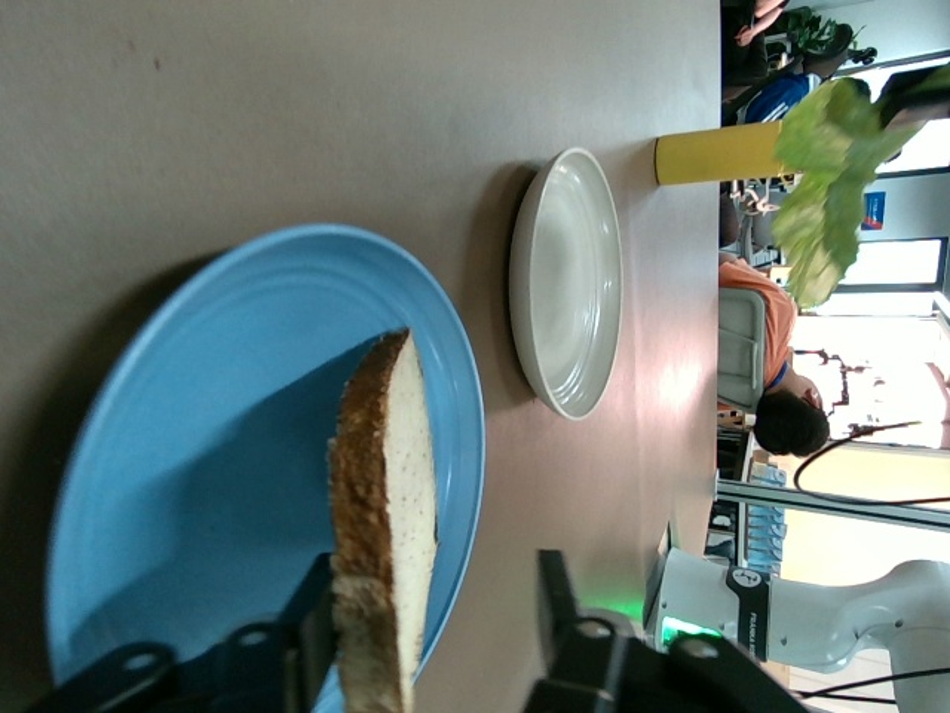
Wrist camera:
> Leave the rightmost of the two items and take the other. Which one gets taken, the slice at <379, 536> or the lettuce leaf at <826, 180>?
The slice
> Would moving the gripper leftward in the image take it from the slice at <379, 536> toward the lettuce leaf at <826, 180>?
No
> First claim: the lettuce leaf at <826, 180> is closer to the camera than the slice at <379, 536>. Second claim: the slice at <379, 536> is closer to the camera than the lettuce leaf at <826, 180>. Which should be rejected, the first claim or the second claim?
The first claim
